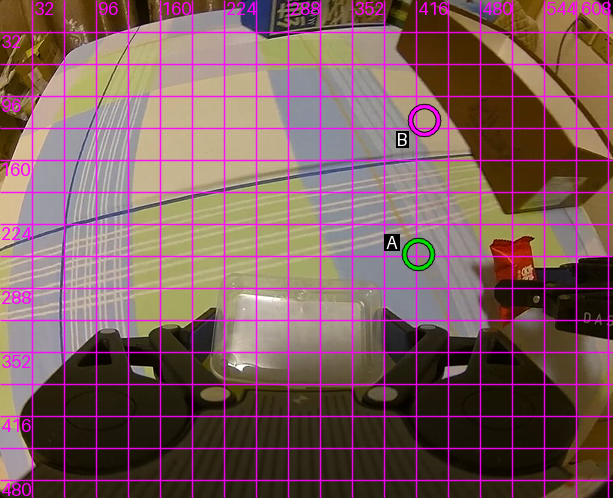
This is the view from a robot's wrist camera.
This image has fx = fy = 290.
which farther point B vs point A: Point B.
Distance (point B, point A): 187 millimetres.
